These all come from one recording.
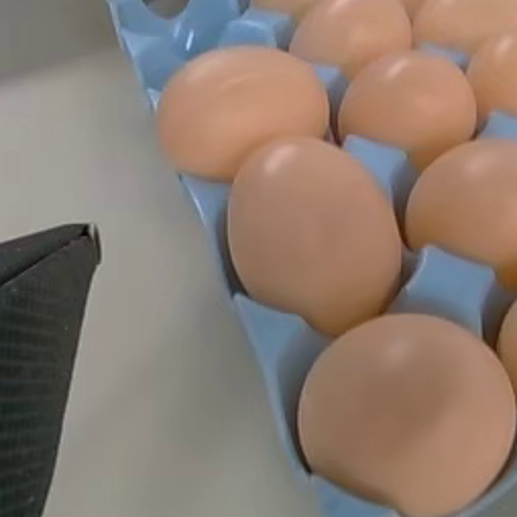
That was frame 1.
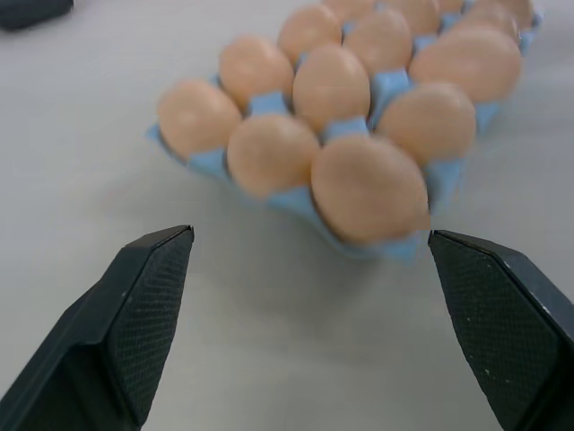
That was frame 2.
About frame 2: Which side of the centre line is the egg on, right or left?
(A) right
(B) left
B

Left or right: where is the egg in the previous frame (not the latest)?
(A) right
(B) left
A

